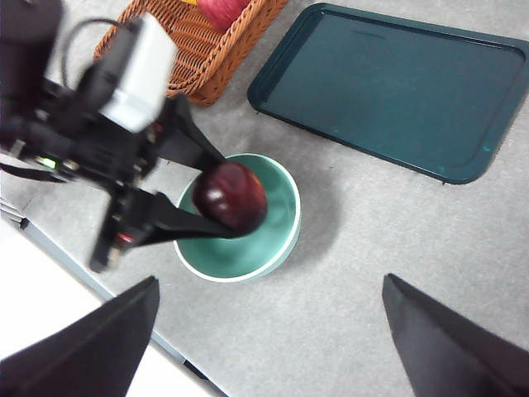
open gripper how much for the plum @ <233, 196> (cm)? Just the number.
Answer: 6.2
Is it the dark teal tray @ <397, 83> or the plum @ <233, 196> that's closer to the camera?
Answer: plum
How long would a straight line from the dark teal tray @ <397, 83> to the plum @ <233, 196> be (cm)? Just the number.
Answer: 22.1
